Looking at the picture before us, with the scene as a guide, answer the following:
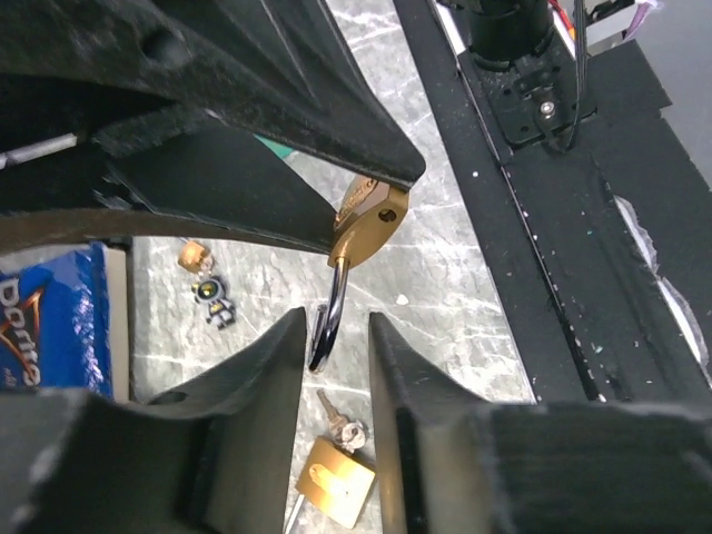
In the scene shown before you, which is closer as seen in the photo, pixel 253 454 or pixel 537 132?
pixel 253 454

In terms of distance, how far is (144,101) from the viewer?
0.103 metres

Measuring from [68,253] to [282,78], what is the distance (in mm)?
448

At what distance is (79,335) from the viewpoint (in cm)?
43.1

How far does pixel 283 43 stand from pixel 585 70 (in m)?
0.314

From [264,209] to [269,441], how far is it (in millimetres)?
78

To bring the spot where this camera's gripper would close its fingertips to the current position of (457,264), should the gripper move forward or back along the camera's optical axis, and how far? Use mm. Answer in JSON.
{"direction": "forward", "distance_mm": 202}

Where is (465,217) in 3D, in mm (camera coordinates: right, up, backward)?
(92, 43, -359)

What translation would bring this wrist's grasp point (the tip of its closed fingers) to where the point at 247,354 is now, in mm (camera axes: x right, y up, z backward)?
(-19, -2, 47)

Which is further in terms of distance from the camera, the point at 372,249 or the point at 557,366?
the point at 557,366

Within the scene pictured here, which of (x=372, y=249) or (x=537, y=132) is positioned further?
(x=537, y=132)

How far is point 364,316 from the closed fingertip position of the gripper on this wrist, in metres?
0.226

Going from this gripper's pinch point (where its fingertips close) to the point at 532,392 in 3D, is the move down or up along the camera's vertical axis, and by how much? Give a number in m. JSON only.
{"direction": "down", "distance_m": 0.070}

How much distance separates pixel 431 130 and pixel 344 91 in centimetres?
28.9

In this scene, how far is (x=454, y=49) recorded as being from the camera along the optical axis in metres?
0.408

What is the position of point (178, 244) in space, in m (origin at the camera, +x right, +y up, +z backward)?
(-0.200, 0.029, -0.493)

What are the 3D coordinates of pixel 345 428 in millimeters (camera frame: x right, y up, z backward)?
(-7, -128, -350)

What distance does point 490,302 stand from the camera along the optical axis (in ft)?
1.090

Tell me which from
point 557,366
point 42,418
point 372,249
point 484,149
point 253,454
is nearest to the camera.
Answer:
point 42,418

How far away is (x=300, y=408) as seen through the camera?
375 millimetres

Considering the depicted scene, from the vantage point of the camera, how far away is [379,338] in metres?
0.114

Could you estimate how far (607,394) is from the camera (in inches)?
11.19

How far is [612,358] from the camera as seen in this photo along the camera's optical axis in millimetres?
288

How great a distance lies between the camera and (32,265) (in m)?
0.455

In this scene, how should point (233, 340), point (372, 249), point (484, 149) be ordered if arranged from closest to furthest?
point (372, 249) < point (484, 149) < point (233, 340)

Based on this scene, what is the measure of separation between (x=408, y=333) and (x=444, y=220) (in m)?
0.098

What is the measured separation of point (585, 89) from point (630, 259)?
0.447ft
